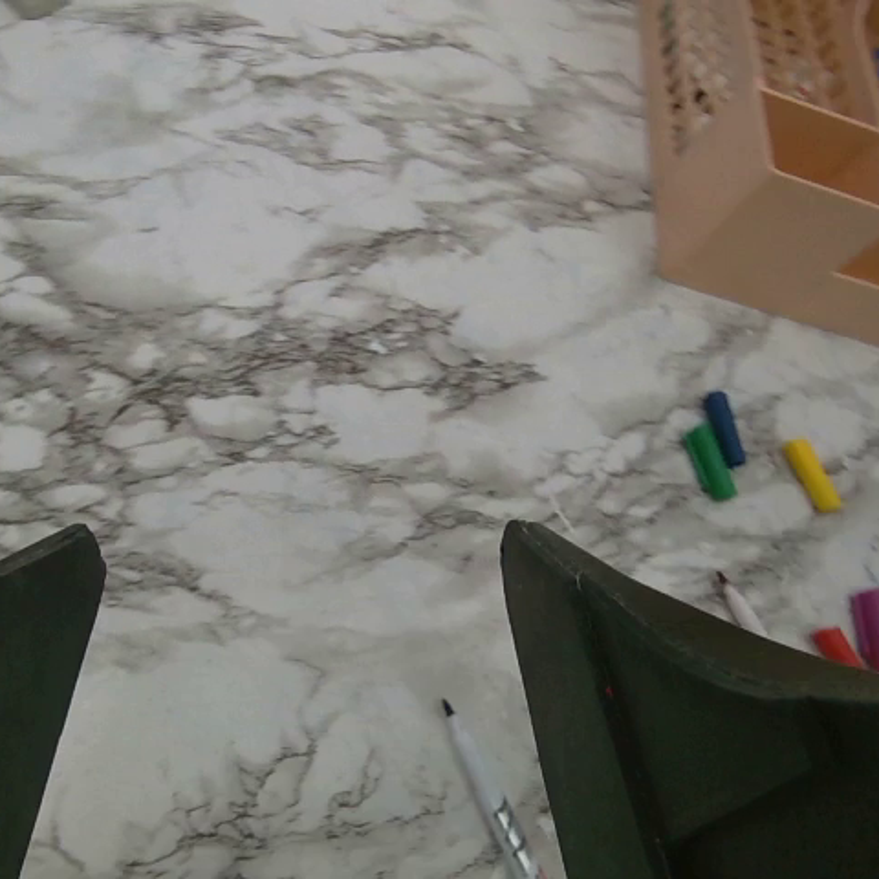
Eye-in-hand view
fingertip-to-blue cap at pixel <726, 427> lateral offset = 21.8 cm to the right
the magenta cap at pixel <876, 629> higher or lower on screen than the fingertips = Lower
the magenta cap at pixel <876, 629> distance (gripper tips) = 34.7 cm
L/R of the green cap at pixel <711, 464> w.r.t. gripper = Right
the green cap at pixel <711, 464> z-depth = 36.8 cm
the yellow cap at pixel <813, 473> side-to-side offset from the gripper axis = 26.6 cm to the right
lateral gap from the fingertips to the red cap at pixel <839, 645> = 24.9 cm to the right
